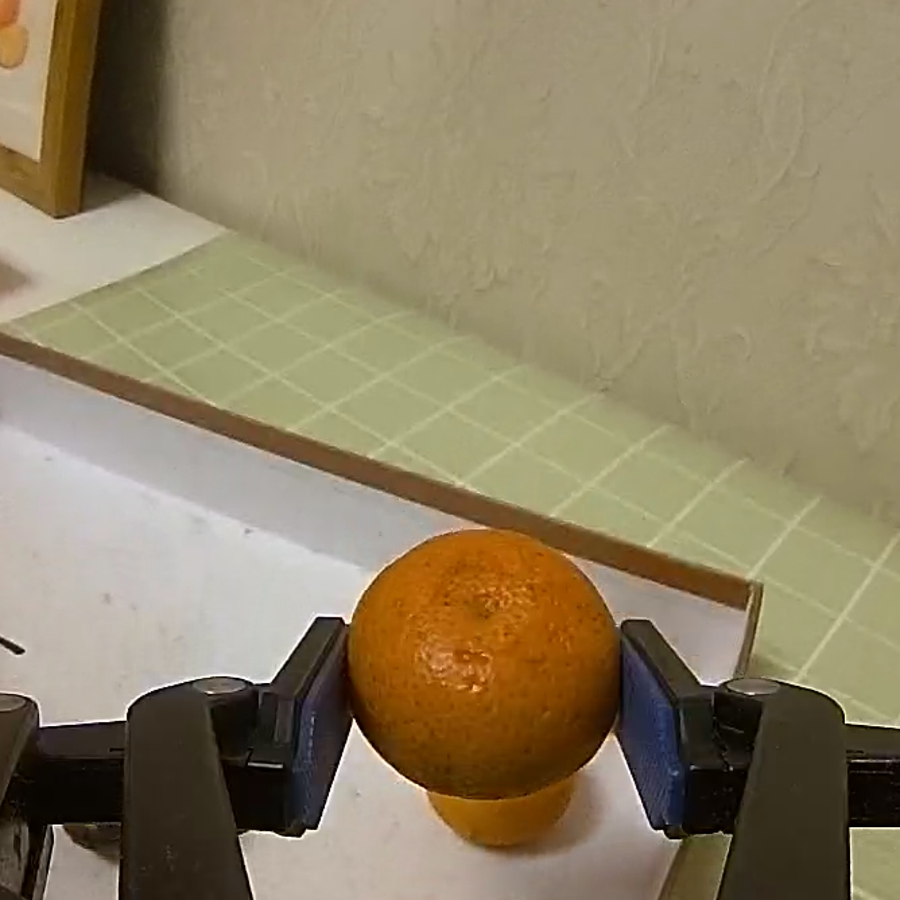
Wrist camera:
> Would the mandarin go between two walls 20 mm apart?
no
